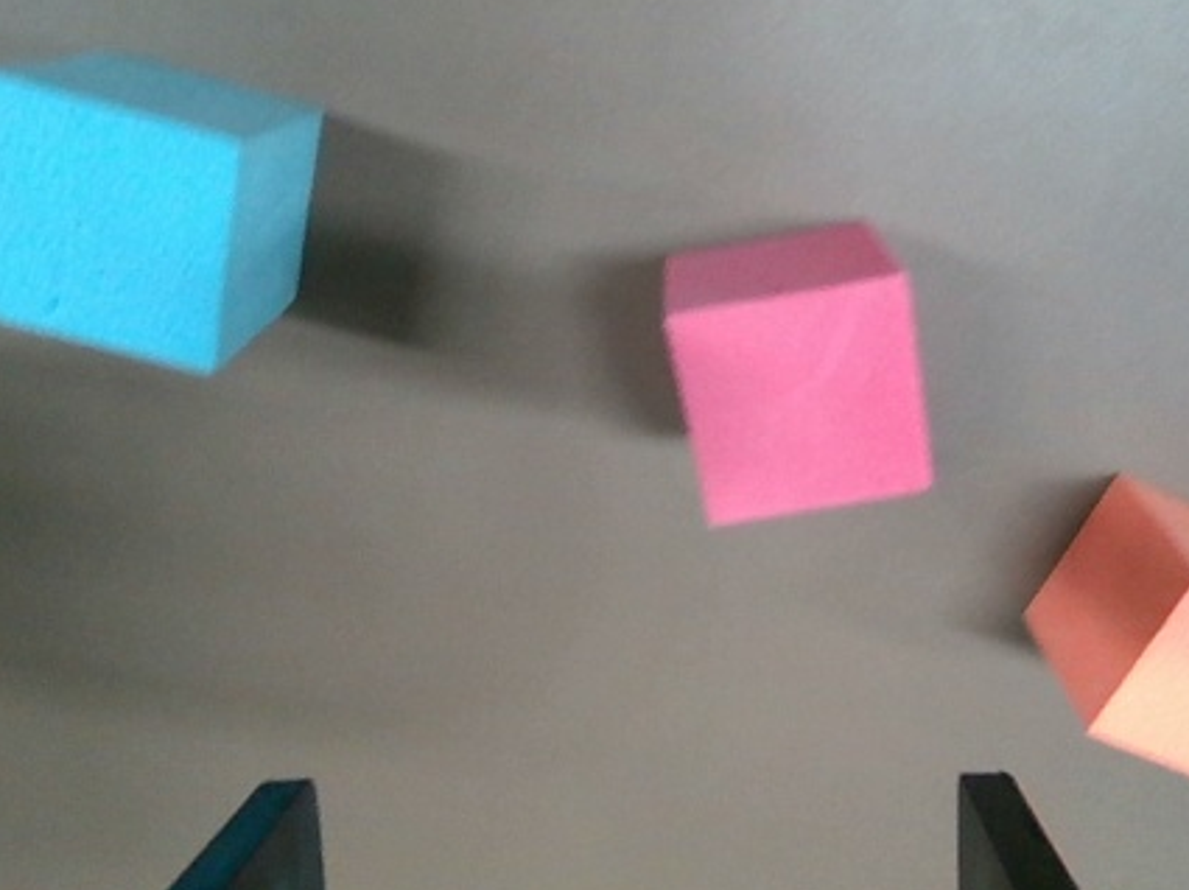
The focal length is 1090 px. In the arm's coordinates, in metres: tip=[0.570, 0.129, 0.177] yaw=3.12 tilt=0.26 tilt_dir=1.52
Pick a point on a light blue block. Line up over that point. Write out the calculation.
Light blue block: pixel (138, 183)
Spot straight below the gripper: (675, 375)
Offset right in the image ≈ -0.119 m
Offset up in the image ≈ 0.072 m
Image right, in the arm's axes = (cos(yaw), sin(yaw)) = (cos(3.12), sin(3.12)) = (-1.000, 0.022)
Image up, in the arm's axes = (-sin(yaw), cos(yaw)) = (-0.022, -1.000)
Move = offset right × image right + offset up × image up = -0.119 × (-1.000, 0.022) + 0.072 × (-0.022, -1.000) = (0.117, -0.075) m
New position = tip + move = (0.570, 0.129) + (0.117, -0.075) = (0.687, 0.054) m
Distance to move = √(0.117² + (-0.075)²) = 0.139 m
Lined up before the move (within 0.02 m)? 0.139 ≥ 0.02, so no
